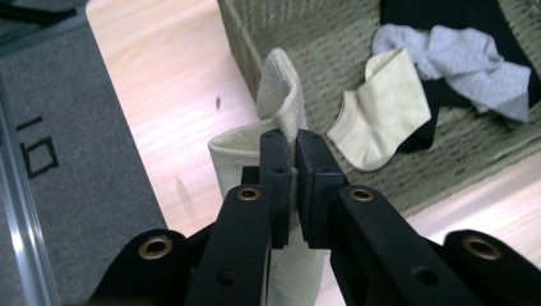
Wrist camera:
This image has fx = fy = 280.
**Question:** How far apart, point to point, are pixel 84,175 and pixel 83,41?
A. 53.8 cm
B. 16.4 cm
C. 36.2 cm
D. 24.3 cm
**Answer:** A. 53.8 cm

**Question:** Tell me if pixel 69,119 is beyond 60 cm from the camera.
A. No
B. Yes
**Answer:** B. Yes

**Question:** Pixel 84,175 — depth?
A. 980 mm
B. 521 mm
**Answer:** A. 980 mm

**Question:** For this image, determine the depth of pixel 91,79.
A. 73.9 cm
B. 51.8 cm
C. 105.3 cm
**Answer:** C. 105.3 cm

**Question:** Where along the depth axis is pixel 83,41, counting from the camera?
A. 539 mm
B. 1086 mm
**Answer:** B. 1086 mm

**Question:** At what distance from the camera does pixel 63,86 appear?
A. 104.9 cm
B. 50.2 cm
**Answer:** A. 104.9 cm

